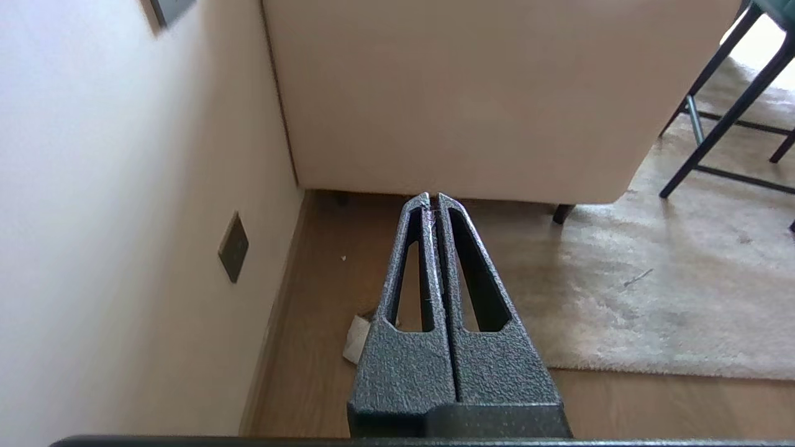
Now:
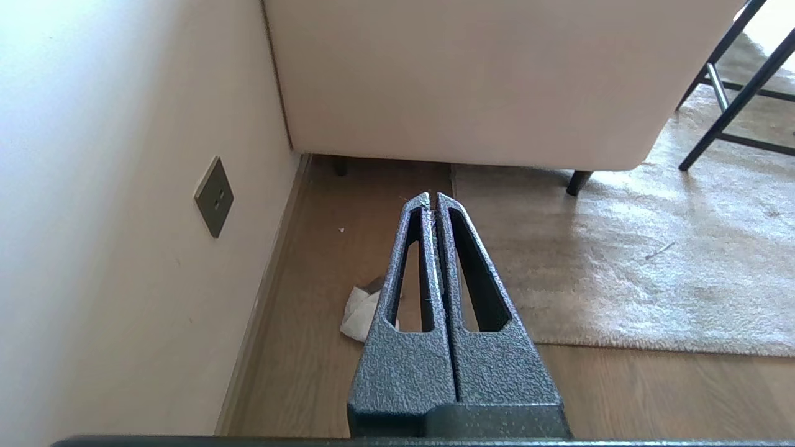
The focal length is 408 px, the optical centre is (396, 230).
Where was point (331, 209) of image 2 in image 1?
[334, 238]
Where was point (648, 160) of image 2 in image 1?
[631, 187]
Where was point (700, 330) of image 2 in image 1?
[671, 354]
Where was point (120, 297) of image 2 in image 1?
[164, 350]
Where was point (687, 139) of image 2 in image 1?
[668, 166]
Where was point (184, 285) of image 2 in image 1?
[210, 329]
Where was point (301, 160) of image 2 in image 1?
[305, 195]
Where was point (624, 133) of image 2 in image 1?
[603, 172]
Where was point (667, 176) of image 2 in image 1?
[648, 203]
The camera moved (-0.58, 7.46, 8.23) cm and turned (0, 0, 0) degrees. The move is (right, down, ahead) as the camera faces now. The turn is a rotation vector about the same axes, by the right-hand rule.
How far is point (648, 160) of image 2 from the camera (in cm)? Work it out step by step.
Match in image 1: (631, 187)
Lens distortion: small
Corrected for the turn = (631, 187) rotated by (0, 0, 0) degrees = (631, 187)
Shift in y = 187 - 160 = 27 px
Pixels from centre = 187 - 230 = -43 px
Depth = (focal length * move down - pixels from centre * move ahead) / shift = (408 * 7.46 - (-43) * 8.23) / 27 = (3043.68 - (-353.89)) / 27 = 3397.57 / 27 = 125.8 cm
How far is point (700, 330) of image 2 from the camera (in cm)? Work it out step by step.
Match in image 1: (671, 354)
Lens distortion: small
Corrected for the turn = (671, 354) rotated by (0, 0, 0) degrees = (671, 354)
Shift in x = 671 - 700 = -29 px
Pixels from centre = 671 - 396 = 275 px
Depth = (focal length * move right - pixels from centre * move ahead) / shift = (408 * (-0.58) - 275 * 8.23) / (-29) = (-236.64 - 2263.25) / (-29) = -2499.89 / (-29) = 86.2 cm
